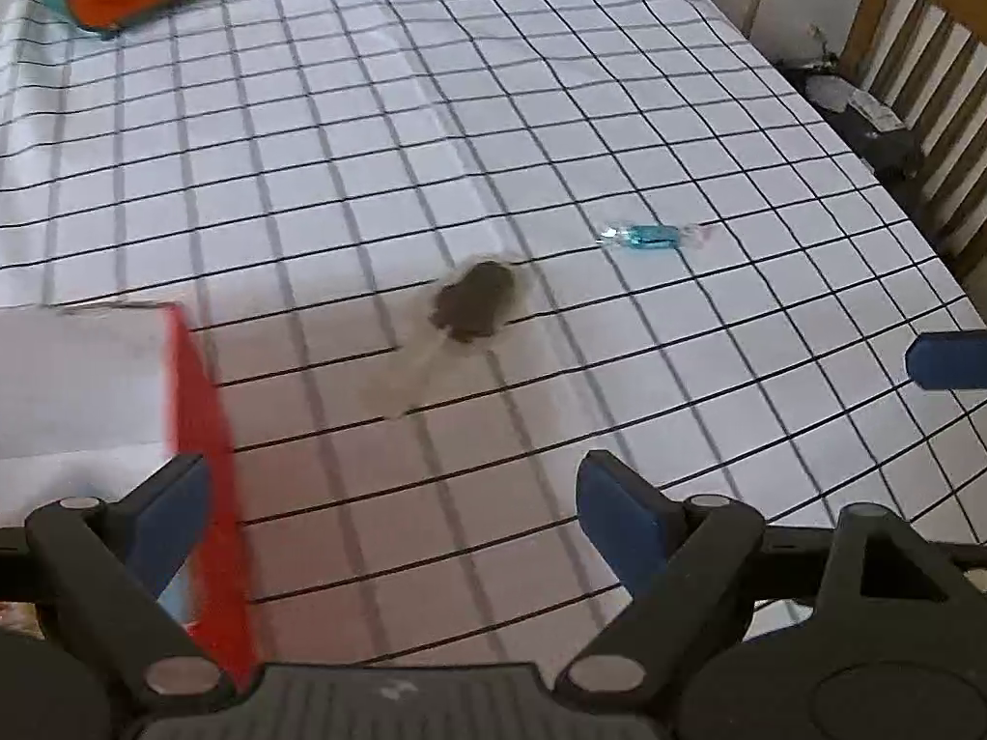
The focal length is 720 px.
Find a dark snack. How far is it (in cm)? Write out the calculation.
Pixel: (470, 306)
Edges: (452, 283), (502, 319)
Apparent span = sqrt((502 - 452)^2 + (319 - 283)^2) = 62 px
True span ≈ 3.3 cm
Depth = focal length * true span / apparent span = 720 * 3.3 / 62 = 38.3 cm
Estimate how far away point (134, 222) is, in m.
0.426
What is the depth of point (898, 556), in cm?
7.1
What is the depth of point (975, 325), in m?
0.383
